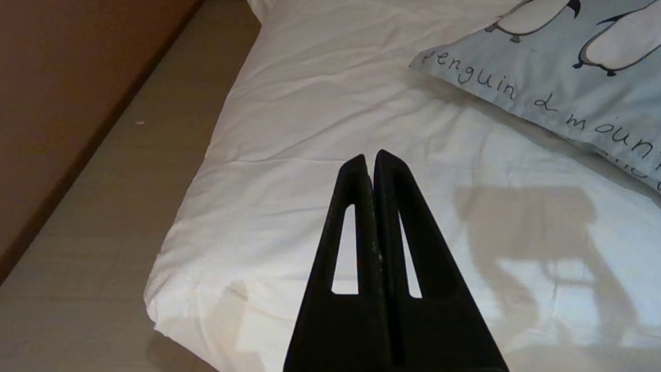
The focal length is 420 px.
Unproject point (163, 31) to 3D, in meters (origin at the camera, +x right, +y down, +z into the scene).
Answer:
(-0.759, -0.706, 1.894)

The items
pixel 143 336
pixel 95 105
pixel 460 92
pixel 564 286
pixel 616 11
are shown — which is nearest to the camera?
pixel 564 286

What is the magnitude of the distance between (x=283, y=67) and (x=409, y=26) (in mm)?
271

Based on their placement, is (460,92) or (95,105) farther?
(95,105)

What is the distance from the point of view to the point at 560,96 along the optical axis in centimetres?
47.5

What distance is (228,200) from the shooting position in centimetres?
48.2

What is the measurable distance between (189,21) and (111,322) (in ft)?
5.17

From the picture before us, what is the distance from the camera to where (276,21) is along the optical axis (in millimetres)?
841

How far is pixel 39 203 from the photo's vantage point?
1.24 metres

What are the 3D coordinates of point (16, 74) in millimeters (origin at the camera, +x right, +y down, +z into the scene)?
(-857, -305, 1132)

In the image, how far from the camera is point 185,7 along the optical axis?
2.10m

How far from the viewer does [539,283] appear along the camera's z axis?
40.5cm

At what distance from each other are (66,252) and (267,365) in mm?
943

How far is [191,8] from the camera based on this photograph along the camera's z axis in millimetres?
2155

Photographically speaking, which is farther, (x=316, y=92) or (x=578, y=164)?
(x=316, y=92)

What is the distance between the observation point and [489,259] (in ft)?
1.37

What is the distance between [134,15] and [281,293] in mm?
1632

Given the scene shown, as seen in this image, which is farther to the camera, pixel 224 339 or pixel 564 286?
pixel 224 339

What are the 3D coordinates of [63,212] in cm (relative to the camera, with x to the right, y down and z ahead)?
(-82.5, 8.1, 128.4)

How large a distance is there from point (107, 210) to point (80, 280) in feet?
0.79

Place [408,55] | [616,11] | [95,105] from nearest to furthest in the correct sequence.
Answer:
[616,11] < [408,55] < [95,105]

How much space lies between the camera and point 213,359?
55.5 centimetres

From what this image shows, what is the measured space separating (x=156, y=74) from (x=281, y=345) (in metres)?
1.59
